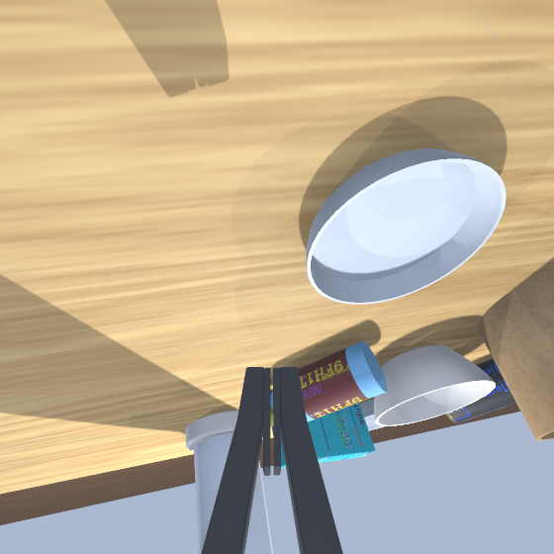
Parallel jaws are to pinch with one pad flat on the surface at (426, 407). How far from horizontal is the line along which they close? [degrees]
19
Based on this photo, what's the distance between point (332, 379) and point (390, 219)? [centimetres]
15.3
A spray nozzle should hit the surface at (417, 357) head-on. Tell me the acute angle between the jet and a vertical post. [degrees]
59
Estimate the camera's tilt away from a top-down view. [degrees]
53
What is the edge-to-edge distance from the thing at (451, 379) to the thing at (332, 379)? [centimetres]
2.7
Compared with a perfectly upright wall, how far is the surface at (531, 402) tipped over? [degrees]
4
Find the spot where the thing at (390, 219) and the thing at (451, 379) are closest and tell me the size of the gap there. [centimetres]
12.8
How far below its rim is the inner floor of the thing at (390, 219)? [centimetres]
1.4
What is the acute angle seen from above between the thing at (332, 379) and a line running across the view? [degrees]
33
